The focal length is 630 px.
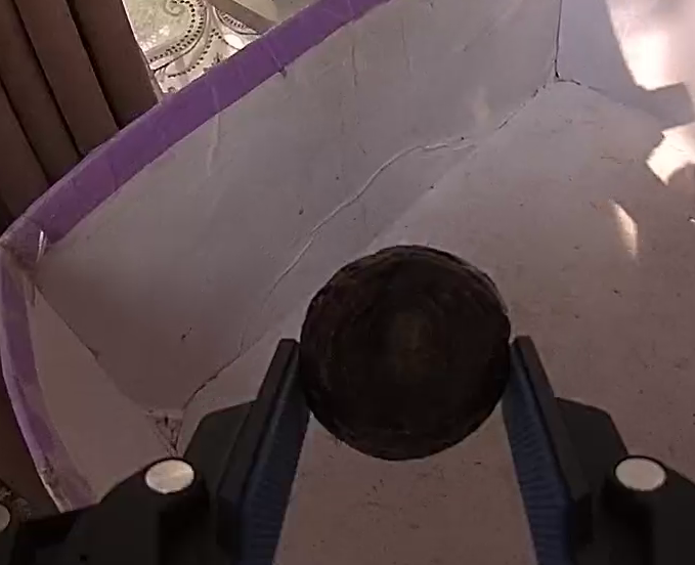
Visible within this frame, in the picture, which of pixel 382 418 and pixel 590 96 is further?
pixel 590 96

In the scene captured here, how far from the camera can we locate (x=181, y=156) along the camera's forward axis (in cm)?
19.4

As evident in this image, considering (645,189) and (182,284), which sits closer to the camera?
(182,284)

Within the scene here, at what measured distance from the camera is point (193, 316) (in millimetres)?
232

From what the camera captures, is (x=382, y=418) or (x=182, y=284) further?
(x=182, y=284)

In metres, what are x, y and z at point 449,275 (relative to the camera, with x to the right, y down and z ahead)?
(0.018, -0.001, 0.113)

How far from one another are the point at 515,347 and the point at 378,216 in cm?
17.9

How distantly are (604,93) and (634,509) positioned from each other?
31.1 centimetres

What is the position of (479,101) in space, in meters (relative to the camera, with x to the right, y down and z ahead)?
(0.066, -0.090, 0.303)

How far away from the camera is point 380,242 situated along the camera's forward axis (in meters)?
0.287

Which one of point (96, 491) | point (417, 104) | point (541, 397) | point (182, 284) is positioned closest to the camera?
point (541, 397)

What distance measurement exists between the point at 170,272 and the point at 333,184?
81 millimetres

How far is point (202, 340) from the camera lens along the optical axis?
24.1cm

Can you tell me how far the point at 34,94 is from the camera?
62.7 cm

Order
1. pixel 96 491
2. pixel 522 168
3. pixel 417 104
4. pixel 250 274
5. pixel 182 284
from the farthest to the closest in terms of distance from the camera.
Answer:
pixel 522 168
pixel 417 104
pixel 250 274
pixel 182 284
pixel 96 491

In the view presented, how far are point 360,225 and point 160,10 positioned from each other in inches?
42.88

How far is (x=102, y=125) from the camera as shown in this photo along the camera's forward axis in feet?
2.339

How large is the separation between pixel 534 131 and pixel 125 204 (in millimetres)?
223

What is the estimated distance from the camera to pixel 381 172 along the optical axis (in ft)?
0.911

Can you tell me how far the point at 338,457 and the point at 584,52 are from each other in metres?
0.251

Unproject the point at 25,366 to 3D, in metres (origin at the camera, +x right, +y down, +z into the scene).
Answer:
(-0.075, 0.021, 0.132)

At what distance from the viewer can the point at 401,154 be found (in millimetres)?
283

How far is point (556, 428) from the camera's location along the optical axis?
8.7 centimetres
